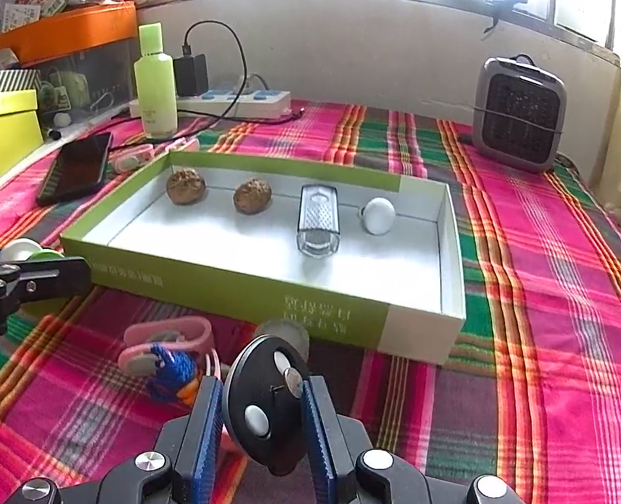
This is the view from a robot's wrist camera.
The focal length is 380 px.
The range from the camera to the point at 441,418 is 161 millimeters.
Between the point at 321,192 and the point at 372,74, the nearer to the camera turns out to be the point at 321,192.
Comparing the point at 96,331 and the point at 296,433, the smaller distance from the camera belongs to the point at 296,433.
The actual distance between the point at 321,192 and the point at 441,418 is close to 177 millimeters.
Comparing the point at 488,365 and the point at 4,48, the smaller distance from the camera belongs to the point at 488,365.
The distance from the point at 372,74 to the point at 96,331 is 616 millimeters.
